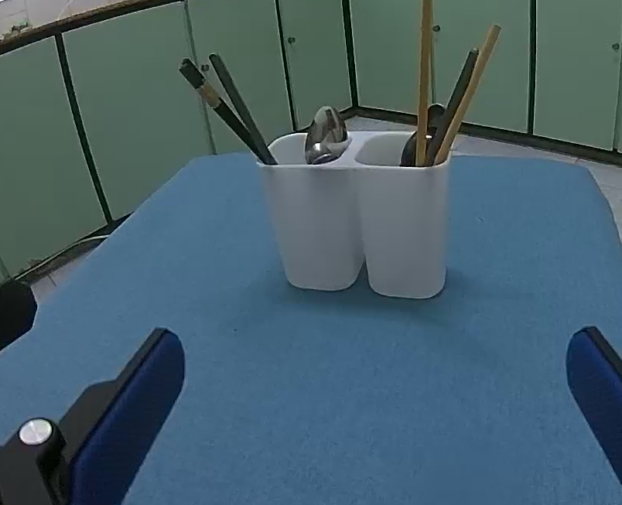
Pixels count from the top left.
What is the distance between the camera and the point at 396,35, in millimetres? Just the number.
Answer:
1952
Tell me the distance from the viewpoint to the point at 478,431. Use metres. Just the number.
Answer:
0.273
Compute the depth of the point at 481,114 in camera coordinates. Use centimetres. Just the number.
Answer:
186.4
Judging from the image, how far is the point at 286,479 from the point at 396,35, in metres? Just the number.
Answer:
2.051
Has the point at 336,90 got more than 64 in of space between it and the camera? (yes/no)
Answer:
Yes
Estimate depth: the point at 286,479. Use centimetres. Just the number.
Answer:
26.9
